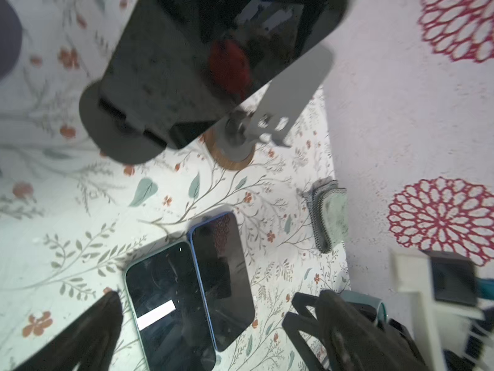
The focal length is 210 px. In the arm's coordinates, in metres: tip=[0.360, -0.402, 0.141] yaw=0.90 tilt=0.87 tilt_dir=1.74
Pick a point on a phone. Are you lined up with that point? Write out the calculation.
Phone: at (216, 242)
Going straight down, the gripper lands at: (141, 257)
Error right in the picture ≈ 0.081 m
Error up in the picture ≈ 0.006 m
Picture right, in the arm's axes = (cos(yaw), sin(yaw)) = (cos(0.90), sin(0.90)) = (0.622, 0.783)
Picture up, in the arm's axes = (-sin(yaw), cos(yaw)) = (-0.783, 0.622)
Move = error right × picture right + error up × picture up = 0.081 × (0.622, 0.783) + 0.006 × (-0.783, 0.622) = (0.046, 0.067) m
Target = tip + move = (0.360, -0.402) + (0.046, 0.067) = (0.406, -0.335) m
Length of the move = √(0.046² + 0.067²) = 0.081 m
Lined up (within 0.02 m)? 0.081 ≥ 0.02, so no
